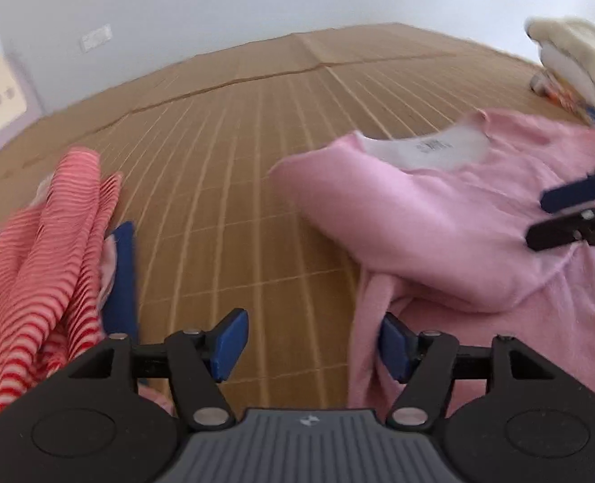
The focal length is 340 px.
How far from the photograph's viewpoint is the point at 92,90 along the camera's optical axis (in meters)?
1.396

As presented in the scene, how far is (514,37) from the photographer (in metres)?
1.347

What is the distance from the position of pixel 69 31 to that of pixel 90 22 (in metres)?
0.139

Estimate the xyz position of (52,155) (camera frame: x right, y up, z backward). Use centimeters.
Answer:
(-58.1, 20.0, -62.1)

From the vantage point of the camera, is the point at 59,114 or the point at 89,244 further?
the point at 59,114

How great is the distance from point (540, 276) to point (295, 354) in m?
0.151

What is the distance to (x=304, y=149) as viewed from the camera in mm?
340

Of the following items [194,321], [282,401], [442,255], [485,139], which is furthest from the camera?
[485,139]

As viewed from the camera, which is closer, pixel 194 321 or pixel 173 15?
pixel 194 321

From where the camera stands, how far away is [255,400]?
15.6 centimetres

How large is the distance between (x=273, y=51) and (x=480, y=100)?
28.62 inches

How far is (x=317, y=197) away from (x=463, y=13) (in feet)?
5.900

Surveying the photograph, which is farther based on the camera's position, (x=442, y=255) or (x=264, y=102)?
(x=264, y=102)

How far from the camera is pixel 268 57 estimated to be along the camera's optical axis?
2.775 ft

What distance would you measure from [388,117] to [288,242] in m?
0.238

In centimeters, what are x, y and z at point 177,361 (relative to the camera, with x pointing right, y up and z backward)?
(-3.2, -3.2, -8.1)

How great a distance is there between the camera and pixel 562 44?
327mm

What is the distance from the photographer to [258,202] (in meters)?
0.280

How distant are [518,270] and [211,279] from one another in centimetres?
19.6

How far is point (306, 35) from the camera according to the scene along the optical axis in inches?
45.37

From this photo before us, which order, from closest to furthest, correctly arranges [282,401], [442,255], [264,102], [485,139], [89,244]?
[282,401] → [442,255] → [89,244] → [485,139] → [264,102]

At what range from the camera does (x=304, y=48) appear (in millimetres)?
887

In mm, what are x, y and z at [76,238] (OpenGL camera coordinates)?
(-190, 2, -243)
